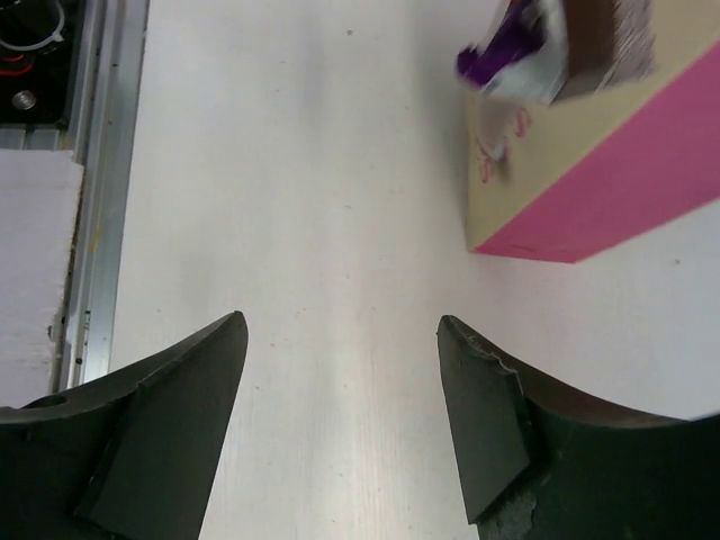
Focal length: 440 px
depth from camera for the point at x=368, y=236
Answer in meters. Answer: It's 0.411m away.
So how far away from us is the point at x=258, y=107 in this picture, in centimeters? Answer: About 43.4cm.
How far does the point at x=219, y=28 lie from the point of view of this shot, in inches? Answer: It's roughly 17.8in from the lens.
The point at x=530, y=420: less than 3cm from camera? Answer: No.
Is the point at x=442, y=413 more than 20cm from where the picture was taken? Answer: Yes.
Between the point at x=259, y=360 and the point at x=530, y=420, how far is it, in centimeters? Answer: Approximately 32.6cm.
